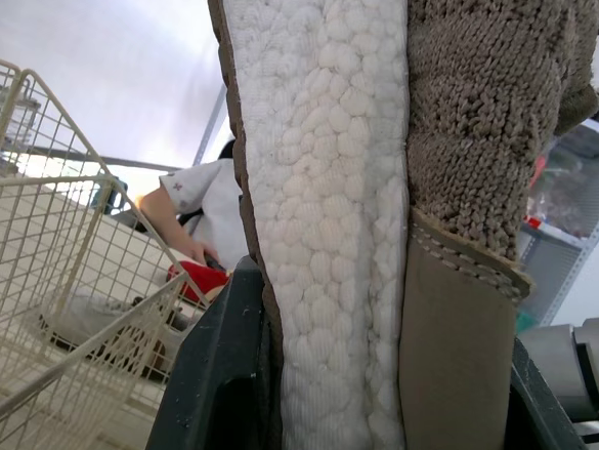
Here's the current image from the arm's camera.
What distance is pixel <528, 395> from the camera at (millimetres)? 60
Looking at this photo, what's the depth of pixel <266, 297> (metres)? 0.065
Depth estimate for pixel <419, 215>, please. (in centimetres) 6.0
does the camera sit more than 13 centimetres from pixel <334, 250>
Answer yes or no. No.
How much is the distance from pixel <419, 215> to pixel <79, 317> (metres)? 0.392
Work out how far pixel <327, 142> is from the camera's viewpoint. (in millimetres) 64
